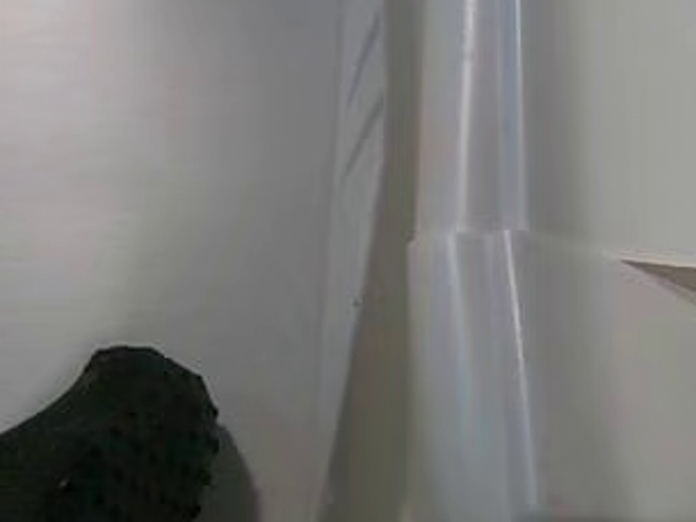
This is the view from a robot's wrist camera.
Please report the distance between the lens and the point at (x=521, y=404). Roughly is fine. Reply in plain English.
The depth is 87 millimeters.

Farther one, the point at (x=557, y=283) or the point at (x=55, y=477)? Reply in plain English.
The farther one is the point at (x=557, y=283).

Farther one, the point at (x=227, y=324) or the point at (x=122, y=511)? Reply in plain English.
The point at (x=227, y=324).

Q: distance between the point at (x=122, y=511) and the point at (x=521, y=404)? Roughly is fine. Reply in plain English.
Around 37 millimeters.

